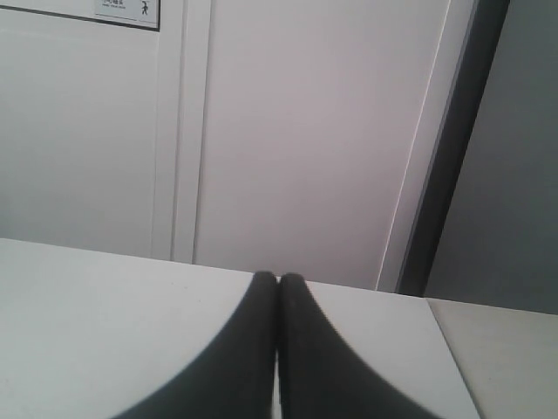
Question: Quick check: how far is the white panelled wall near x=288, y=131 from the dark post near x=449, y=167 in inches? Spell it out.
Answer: sixteen inches

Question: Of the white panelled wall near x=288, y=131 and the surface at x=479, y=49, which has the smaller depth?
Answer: the surface at x=479, y=49

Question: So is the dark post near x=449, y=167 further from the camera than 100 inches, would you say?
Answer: no

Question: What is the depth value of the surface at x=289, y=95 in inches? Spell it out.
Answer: forty-three inches

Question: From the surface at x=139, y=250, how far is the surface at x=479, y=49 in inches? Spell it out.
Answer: forty inches

